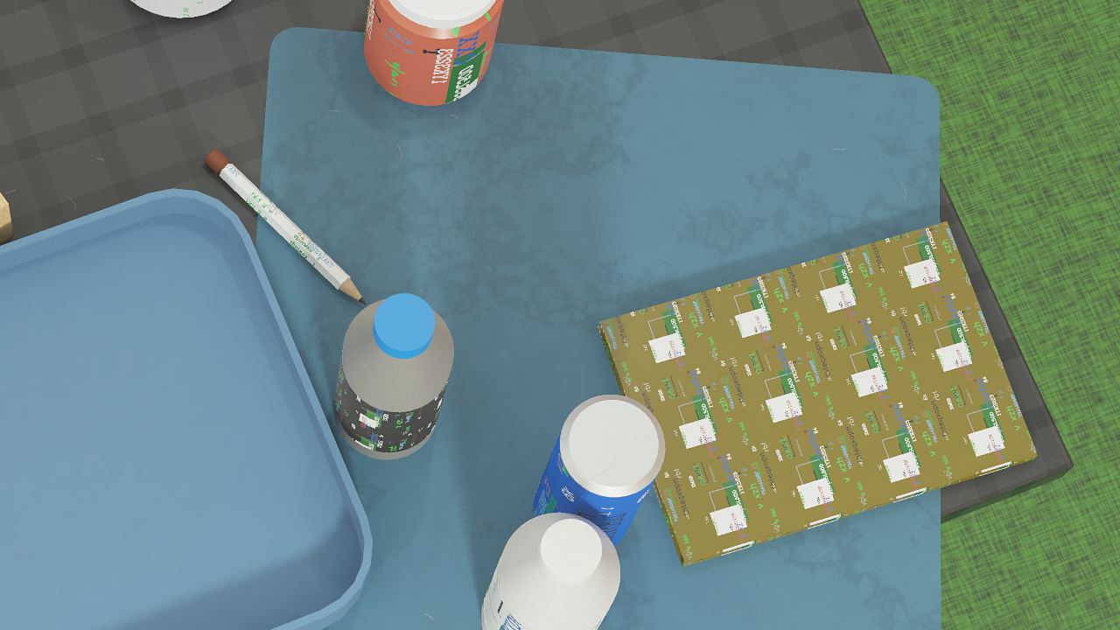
[request] From where the camera stands, is point (366,203) or point (1055,220) closer? Use a full sentence.
[reply] Between point (366,203) and point (1055,220), the one that comes first in depth is point (366,203).
[request] What is the depth value of the can at (603,464)? Use m. Use a full sentence.
[reply] The picture puts the can at (603,464) at a depth of 1.53 m.
[request] Need depth of the book at (818,392) from the camera. Use m. Use a full sentence.
[reply] In camera coordinates, the book at (818,392) has a depth of 1.68 m.
[request] Depth to the pencil at (282,223), please. Use m. Use a full sentence.
[reply] The distance from the camera to the pencil at (282,223) comes out to 1.68 m.
[request] What distance separates the bottle at (553,577) from the camera? Use m. Use a full sentence.
[reply] In camera coordinates, the bottle at (553,577) has a depth of 1.49 m.
[request] Measure the can at (603,464) to the bottle at (553,577), straight line. Use m. Use a full sentence.
[reply] Taking depth into account, the can at (603,464) and the bottle at (553,577) are 0.07 m apart.
